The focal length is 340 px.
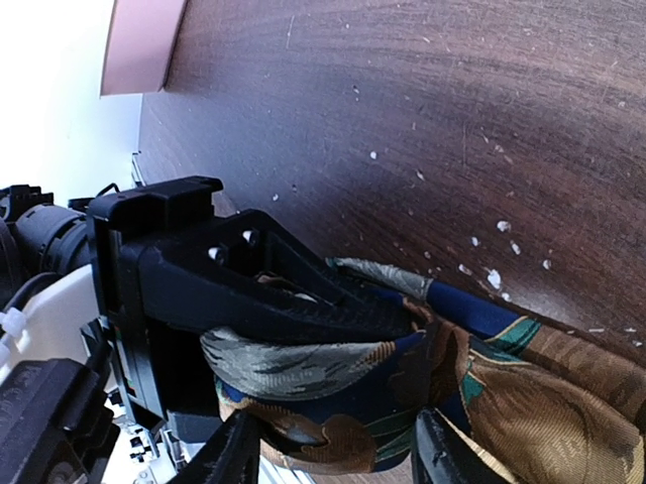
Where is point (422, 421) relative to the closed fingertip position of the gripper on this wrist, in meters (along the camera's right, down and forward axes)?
(0.024, -0.004, -0.009)

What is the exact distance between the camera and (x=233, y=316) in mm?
88

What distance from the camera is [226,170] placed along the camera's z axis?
22.7cm

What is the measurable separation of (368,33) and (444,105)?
46 millimetres

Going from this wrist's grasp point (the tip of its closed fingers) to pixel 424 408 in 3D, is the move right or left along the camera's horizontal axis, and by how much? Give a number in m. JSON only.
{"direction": "right", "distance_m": 0.026}

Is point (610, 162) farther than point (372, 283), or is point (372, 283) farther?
point (372, 283)

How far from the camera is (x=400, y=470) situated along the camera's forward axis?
12.6 centimetres

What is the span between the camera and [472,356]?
8.7cm

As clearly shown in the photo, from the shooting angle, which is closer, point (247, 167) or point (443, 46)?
point (443, 46)

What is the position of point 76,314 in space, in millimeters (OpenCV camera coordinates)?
(-85, 25, 92)

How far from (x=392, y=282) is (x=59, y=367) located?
105mm

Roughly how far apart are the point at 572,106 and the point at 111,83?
1.400ft

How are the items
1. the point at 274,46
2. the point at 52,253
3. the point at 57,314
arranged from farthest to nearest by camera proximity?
the point at 274,46 > the point at 52,253 > the point at 57,314

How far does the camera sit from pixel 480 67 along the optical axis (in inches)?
3.30

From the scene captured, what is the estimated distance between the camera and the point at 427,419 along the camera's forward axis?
81 mm

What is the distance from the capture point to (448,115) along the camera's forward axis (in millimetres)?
96

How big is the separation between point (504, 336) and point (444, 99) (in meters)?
0.07

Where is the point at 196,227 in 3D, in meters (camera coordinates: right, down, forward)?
(-0.047, -0.005, 0.116)

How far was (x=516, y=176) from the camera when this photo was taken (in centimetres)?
8.2

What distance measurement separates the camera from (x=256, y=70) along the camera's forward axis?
183 mm

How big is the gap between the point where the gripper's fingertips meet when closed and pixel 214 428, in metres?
0.05

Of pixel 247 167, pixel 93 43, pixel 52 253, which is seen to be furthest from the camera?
pixel 93 43

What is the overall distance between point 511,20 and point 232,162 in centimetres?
18.5

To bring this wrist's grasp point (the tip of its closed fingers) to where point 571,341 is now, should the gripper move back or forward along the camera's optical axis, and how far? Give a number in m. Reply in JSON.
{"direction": "back", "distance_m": 0.020}

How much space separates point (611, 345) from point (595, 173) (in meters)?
0.04

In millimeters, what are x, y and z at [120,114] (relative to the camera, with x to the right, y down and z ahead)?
(-409, -248, 560)

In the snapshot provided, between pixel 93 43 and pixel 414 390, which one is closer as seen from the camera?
pixel 414 390
